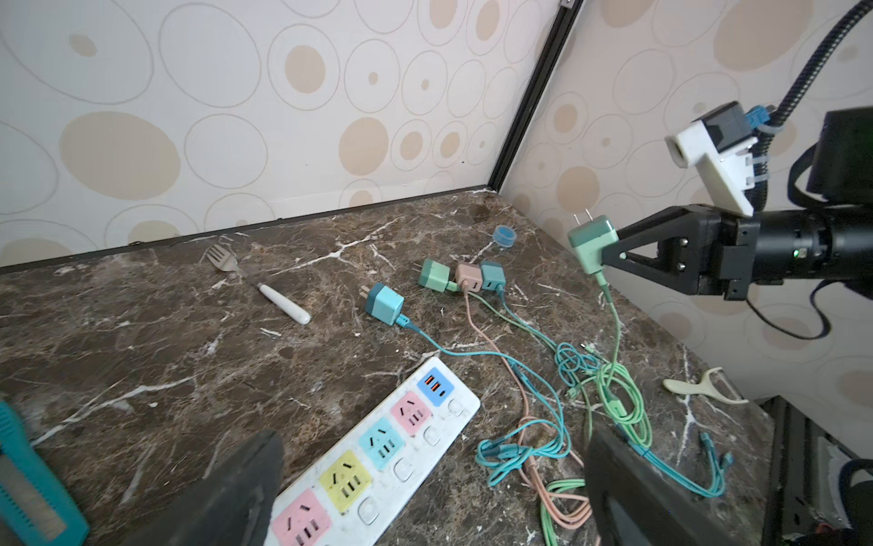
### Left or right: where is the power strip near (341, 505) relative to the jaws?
left

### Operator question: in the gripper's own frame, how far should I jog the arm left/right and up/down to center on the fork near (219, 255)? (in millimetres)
left: 284 and down: 78

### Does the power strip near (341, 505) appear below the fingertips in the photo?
yes

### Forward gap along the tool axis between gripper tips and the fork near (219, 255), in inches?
13

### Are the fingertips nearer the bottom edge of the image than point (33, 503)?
no

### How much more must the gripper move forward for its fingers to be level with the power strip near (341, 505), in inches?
3

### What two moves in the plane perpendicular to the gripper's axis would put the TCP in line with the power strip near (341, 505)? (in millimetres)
left: 74 and down: 188

